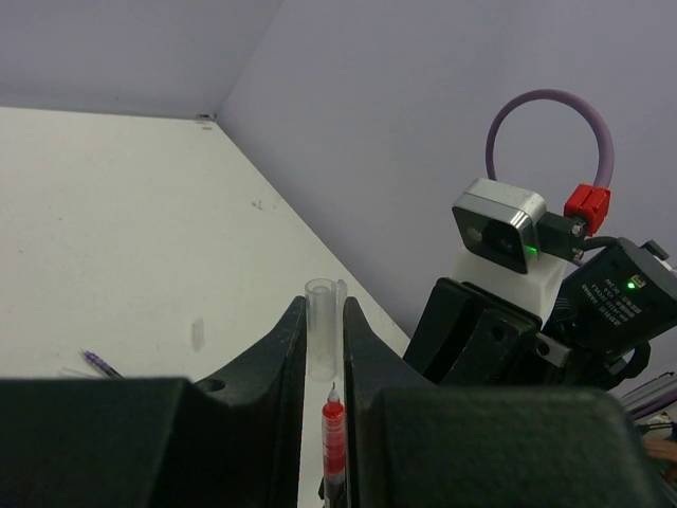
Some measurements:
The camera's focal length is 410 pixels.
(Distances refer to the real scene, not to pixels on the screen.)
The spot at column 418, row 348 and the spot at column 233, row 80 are 0.902 m apart.
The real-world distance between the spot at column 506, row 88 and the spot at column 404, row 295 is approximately 0.442 m.
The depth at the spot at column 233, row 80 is 0.946 m.
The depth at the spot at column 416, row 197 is 0.830 m.
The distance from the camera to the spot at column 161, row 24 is 0.702 m.
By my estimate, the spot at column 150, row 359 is 0.473 m from the camera.
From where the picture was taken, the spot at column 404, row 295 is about 0.886 m away.
